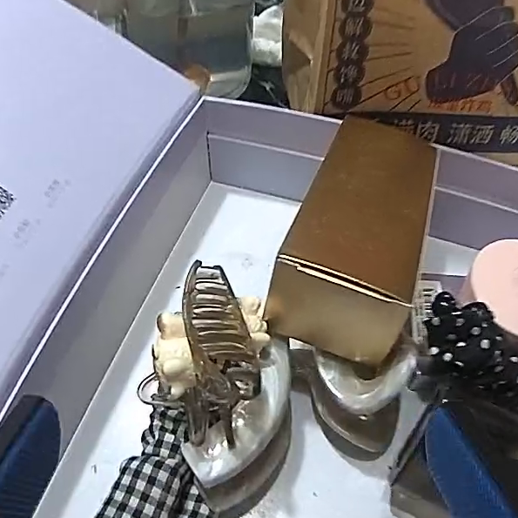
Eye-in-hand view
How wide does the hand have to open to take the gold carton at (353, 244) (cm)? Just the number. 4.3
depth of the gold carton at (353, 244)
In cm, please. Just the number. 16.5
